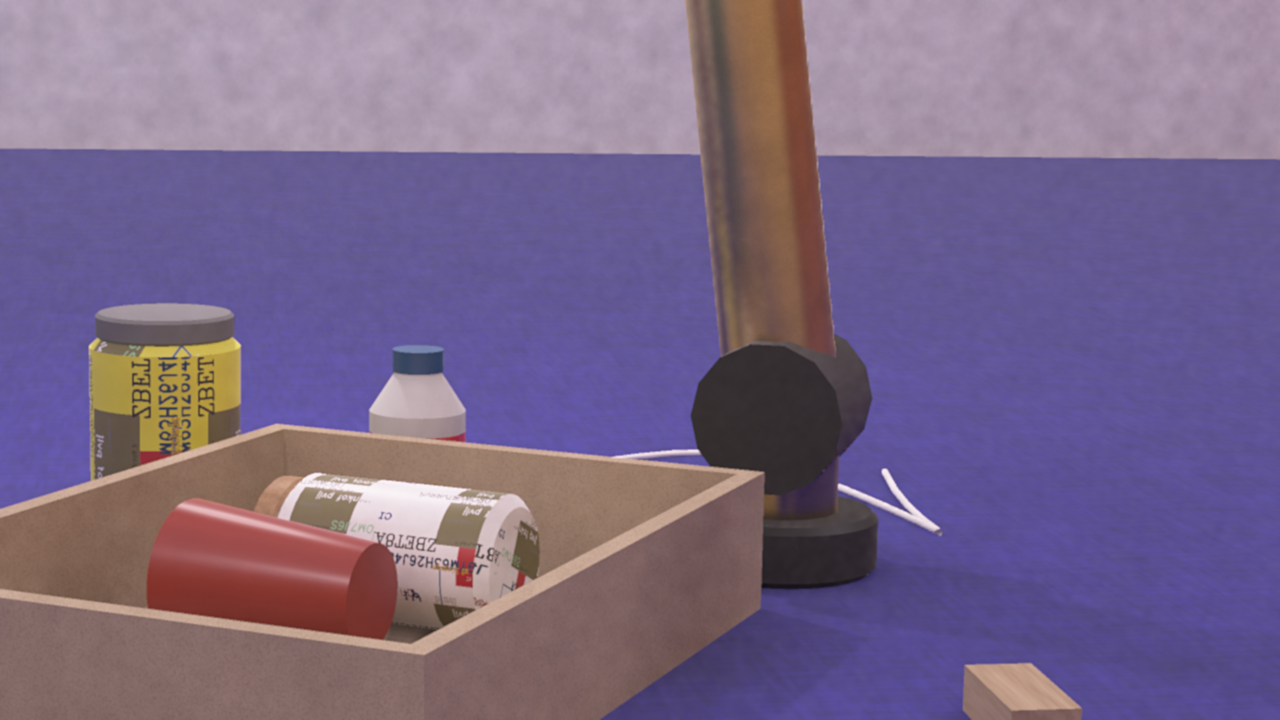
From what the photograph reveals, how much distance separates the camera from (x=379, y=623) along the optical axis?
1171 mm

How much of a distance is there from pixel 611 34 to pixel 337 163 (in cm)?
67.7

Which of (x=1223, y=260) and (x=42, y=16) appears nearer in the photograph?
(x=1223, y=260)

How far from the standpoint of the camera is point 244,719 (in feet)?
3.195

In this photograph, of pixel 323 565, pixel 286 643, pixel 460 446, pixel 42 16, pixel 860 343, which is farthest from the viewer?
pixel 42 16

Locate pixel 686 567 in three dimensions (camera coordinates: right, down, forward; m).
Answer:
(0.023, 0.103, 1.204)

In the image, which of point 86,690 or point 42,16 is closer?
point 86,690

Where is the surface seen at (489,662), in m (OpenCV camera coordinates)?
(-0.062, 0.124, 0.996)

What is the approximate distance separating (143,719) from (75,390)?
100.4 cm

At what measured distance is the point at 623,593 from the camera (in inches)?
44.42

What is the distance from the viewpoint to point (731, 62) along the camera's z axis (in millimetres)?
1344

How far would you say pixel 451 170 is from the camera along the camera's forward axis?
14.088ft

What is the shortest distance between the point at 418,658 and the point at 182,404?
19.54 inches

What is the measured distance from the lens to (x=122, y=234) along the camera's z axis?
3.129 m

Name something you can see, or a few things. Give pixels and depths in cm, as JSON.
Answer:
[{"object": "block", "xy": [1014, 694], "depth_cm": 109.0}]

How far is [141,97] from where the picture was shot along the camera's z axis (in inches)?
182.16

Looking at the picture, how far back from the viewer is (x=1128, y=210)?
12.429 ft

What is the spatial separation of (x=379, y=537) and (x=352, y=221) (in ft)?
7.123
